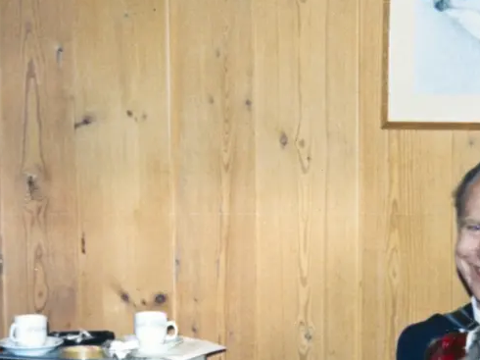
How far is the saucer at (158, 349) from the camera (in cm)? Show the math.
Edge pixels: (135, 351), (184, 344)
Physical size ≈ 10.4 cm
Size in the image = √((184 − 135)² + (351 − 344)²) = 49 px
Focal length ≈ 1130 px
Distance = focal length × physical size ÷ size in the image = 1130 × 10.4 ÷ 49 = 239.8 cm
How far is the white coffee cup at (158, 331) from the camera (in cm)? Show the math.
Edge pixels: (134, 331), (178, 331)
Physical size ≈ 9.3 cm
Size in the image = 178 − 134 = 44 px
Distance = focal length × physical size ÷ size in the image = 1130 × 9.3 ÷ 44 = 238.8 cm
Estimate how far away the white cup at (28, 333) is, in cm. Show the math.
Edge pixels: (9, 331), (48, 331)
Physical size ≈ 8.2 cm
Size in the image = 48 − 9 = 39 px
Distance = focal length × physical size ÷ size in the image = 1130 × 8.2 ÷ 39 = 237.6 cm
